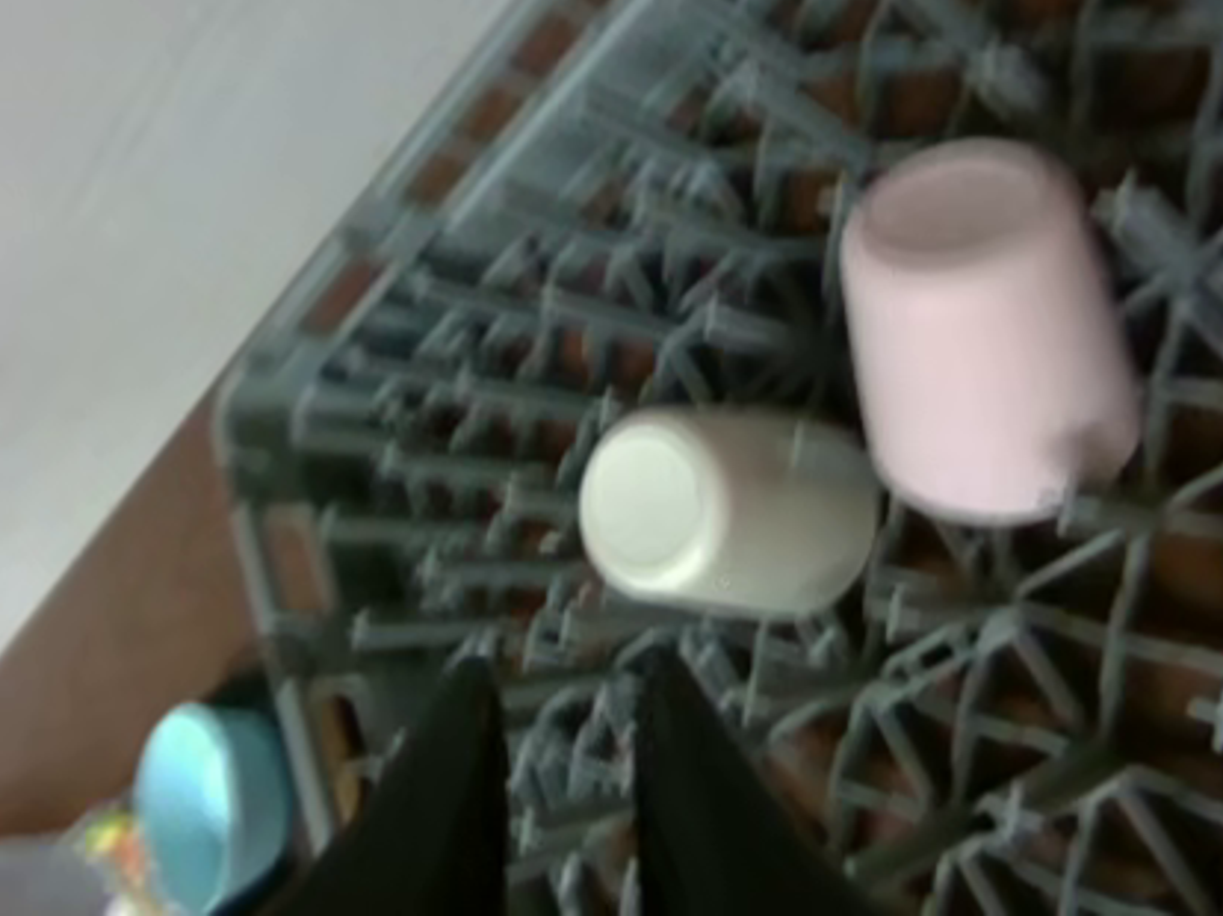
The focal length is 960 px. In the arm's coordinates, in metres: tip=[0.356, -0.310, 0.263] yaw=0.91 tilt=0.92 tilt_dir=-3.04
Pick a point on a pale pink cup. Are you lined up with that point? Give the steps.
Pale pink cup: pixel (994, 373)
Going straight down, the gripper lands at: (1154, 616)
Offset right in the picture ≈ -0.010 m
Offset up in the picture ≈ 0.062 m
Picture right, in the arm's axes = (cos(yaw), sin(yaw)) = (cos(0.91), sin(0.91)) = (0.614, 0.790)
Picture up, in the arm's axes = (-sin(yaw), cos(yaw)) = (-0.790, 0.614)
Move = offset right × picture right + offset up × picture up = -0.010 × (0.614, 0.790) + 0.062 × (-0.790, 0.614) = (-0.055, 0.030) m
New position = tip + move = (0.356, -0.310) + (-0.055, 0.030) = (0.301, -0.280) m
Distance to move = √((-0.055)² + 0.030²) = 0.063 m
Lined up (within 0.02 m)? 0.063 ≥ 0.02, so no
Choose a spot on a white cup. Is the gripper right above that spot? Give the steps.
White cup: pixel (731, 491)
Going straight down, the gripper lands at: (1154, 616)
Offset right in the picture ≈ -0.087 m
Offset up in the picture ≈ 0.036 m
Picture right, in the arm's axes = (cos(yaw), sin(yaw)) = (cos(0.91), sin(0.91)) = (0.614, 0.790)
Picture up, in the arm's axes = (-sin(yaw), cos(yaw)) = (-0.790, 0.614)
Move = offset right × picture right + offset up × picture up = -0.087 × (0.614, 0.790) + 0.036 × (-0.790, 0.614) = (-0.082, -0.047) m
New position = tip + move = (0.356, -0.310) + (-0.082, -0.047) = (0.274, -0.357) m
Distance to move = √((-0.082)² + (-0.047)²) = 0.095 m
Lined up (within 0.02 m)? 0.095 ≥ 0.02, so no
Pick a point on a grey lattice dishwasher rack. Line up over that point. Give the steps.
Grey lattice dishwasher rack: pixel (1132, 710)
Going straight down, the gripper lands at: (1154, 616)
Offset right in the picture ≈ -0.009 m
Offset up in the picture ≈ -0.028 m
Picture right, in the arm's axes = (cos(yaw), sin(yaw)) = (cos(0.91), sin(0.91)) = (0.614, 0.790)
Picture up, in the arm's axes = (-sin(yaw), cos(yaw)) = (-0.790, 0.614)
Move = offset right × picture right + offset up × picture up = -0.009 × (0.614, 0.790) + (-0.028) × (-0.790, 0.614) = (0.017, -0.024) m
New position = tip + move = (0.356, -0.310) + (0.017, -0.024) = (0.373, -0.334) m
Distance to move = √(0.017² + (-0.024)²) = 0.029 m
Lined up before the move (within 0.02 m)? 0.029 ≥ 0.02, so no
